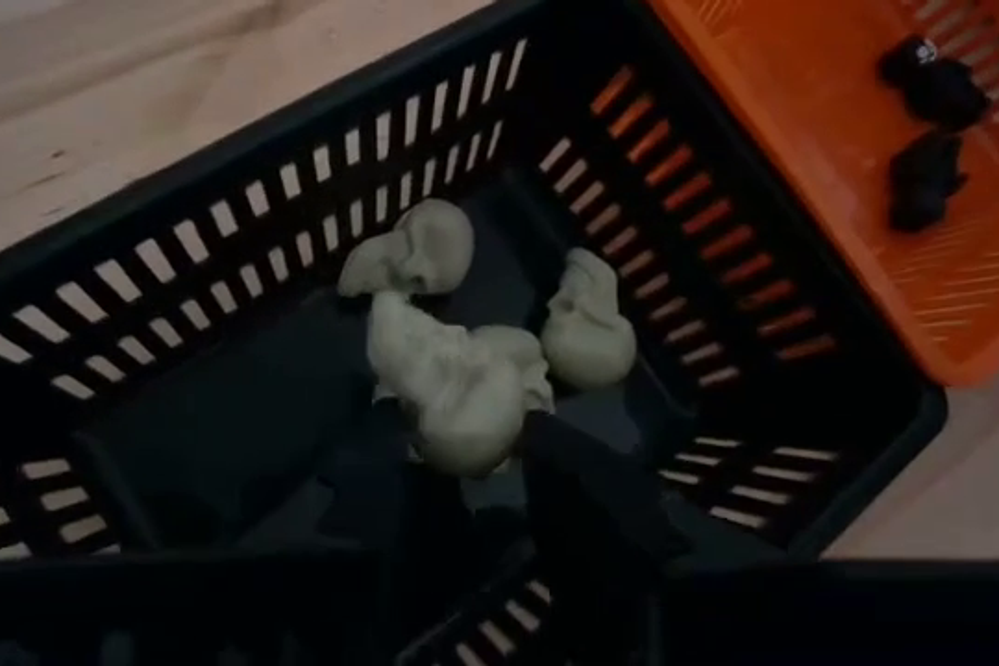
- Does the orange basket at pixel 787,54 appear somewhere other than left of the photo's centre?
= yes
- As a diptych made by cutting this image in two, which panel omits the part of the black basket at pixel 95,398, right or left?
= right
